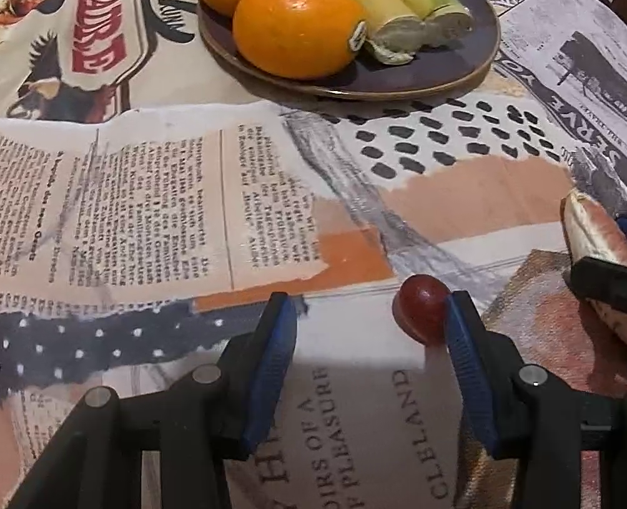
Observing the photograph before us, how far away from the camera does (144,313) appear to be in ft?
0.435

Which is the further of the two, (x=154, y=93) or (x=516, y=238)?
(x=154, y=93)

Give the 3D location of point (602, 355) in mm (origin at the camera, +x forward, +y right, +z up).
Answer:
(130, 123, -50)

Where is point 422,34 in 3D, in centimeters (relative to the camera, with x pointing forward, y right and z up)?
(17.7, 5.7, 11.9)

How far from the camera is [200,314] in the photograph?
0.438ft

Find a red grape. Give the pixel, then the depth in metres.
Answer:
(421,310), 0.122 metres

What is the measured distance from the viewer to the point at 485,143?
17.2 centimetres

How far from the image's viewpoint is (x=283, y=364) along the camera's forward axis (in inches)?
4.22

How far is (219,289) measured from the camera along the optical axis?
0.139 metres

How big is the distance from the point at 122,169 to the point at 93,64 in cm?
8.8

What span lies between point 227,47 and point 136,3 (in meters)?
0.109

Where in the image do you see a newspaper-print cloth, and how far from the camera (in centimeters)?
[120, 175], 15.5 centimeters

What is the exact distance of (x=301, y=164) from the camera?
16.4cm

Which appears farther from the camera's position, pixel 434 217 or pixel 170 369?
pixel 434 217

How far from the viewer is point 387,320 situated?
0.135 meters

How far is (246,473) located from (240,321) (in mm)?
53

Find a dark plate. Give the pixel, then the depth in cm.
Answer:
[458, 64], 18.3 cm

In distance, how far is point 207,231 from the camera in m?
0.148

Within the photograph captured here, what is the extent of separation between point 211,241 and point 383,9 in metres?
0.142

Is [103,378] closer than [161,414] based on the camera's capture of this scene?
No
